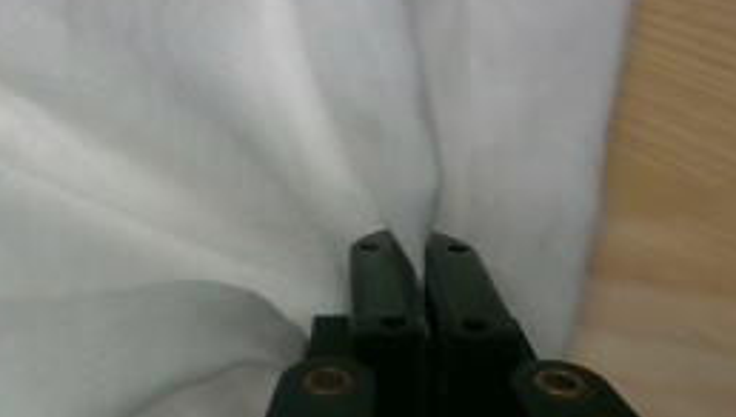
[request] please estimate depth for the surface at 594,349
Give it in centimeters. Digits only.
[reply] 12.6
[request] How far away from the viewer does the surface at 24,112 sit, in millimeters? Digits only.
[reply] 172
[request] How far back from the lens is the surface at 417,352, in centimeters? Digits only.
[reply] 8.1
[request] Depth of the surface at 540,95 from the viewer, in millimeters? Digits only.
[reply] 163
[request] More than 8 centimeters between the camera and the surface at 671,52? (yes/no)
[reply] Yes
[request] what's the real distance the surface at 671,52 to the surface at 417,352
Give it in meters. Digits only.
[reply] 0.122
